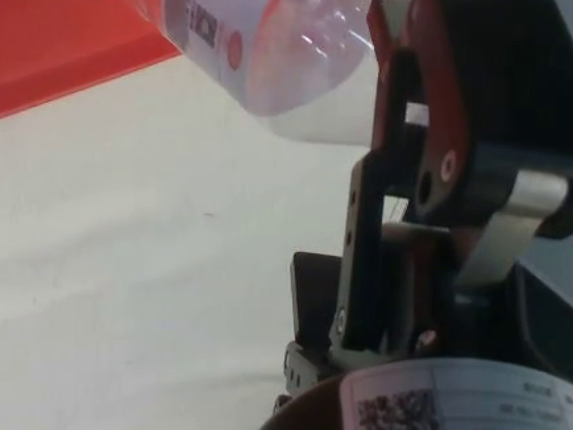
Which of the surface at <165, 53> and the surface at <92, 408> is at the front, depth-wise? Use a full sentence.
Looking at the surface at <165, 53> and the surface at <92, 408>, what sits nearer the lens is the surface at <165, 53>.
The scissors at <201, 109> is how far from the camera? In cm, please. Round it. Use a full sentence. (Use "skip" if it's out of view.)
skip
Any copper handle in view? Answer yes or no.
no
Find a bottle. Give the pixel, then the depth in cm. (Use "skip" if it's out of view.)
<287, 17>, 25 cm
